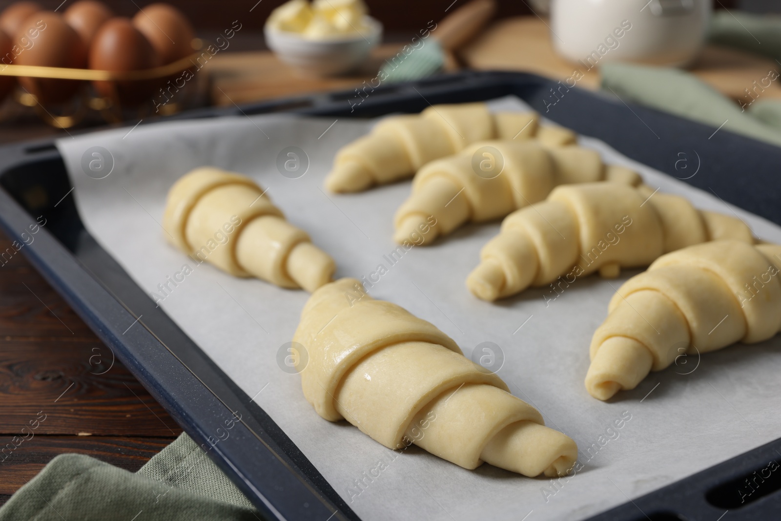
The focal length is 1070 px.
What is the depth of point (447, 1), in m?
0.886
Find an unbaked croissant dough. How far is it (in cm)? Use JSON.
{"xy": [417, 386], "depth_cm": 39.6}
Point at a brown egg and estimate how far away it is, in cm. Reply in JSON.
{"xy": [49, 53], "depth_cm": 60.4}
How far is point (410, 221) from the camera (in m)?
0.508
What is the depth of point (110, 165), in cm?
53.4
